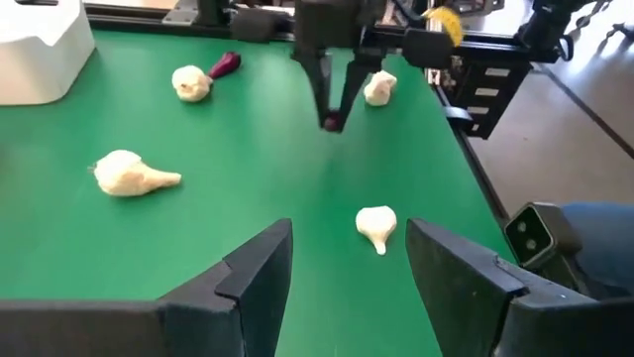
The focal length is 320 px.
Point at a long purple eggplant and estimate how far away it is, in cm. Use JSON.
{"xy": [228, 64], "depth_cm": 47.0}
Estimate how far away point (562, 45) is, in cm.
61.9
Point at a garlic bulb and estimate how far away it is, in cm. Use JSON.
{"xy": [126, 178], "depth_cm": 28.8}
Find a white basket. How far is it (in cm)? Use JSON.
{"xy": [47, 41], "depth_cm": 37.6}
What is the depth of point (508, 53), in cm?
60.0
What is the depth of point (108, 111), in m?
0.396
